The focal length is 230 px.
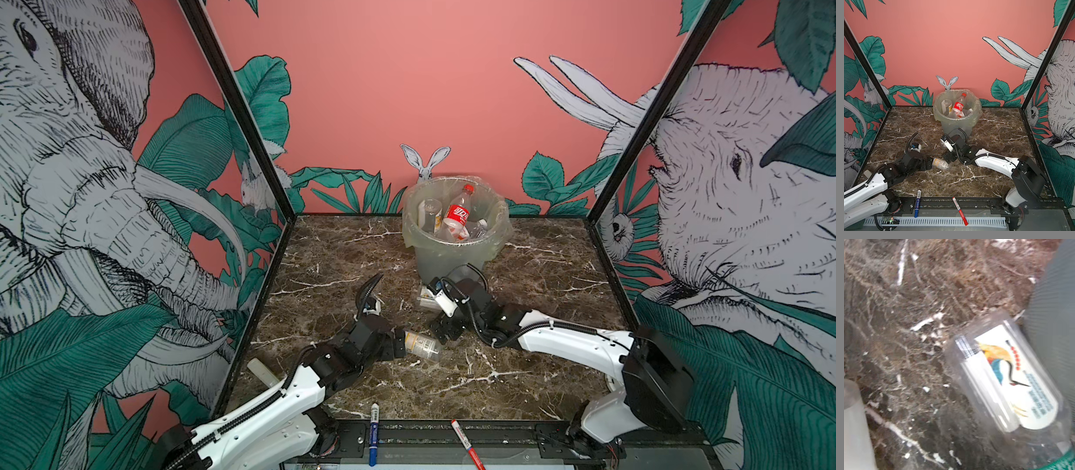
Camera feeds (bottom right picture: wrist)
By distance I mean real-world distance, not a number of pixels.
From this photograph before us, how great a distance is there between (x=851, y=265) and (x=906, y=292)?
73 mm

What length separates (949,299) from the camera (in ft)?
0.863

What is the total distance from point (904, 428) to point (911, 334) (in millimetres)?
90

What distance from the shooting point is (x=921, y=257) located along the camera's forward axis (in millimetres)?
278

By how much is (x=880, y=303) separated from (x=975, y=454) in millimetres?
175

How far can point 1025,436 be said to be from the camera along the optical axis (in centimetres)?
16.8

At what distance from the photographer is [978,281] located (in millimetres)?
277

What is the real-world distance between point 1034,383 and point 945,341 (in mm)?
103

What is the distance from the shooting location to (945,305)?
0.260 m

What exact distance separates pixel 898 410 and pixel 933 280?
14.4 cm

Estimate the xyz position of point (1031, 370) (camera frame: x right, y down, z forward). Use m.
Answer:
(0.053, 0.012, 0.181)

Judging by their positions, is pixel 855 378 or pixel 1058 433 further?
pixel 855 378

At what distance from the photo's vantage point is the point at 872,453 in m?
0.166

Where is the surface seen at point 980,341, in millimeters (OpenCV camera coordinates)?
(15, -9, 182)

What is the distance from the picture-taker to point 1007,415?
0.560ft

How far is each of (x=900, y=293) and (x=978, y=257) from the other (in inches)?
4.17

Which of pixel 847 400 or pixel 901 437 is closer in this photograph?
pixel 847 400

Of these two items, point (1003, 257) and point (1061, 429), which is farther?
point (1003, 257)

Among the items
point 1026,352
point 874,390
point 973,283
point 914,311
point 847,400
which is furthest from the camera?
point 973,283

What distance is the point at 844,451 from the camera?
14.8cm

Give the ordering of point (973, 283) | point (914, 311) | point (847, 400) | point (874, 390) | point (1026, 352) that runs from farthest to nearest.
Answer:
point (973, 283) > point (914, 311) > point (874, 390) > point (1026, 352) > point (847, 400)

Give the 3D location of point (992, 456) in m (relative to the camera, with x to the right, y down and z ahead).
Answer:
(0.029, 0.087, 0.215)

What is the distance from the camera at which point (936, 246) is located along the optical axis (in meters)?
0.286
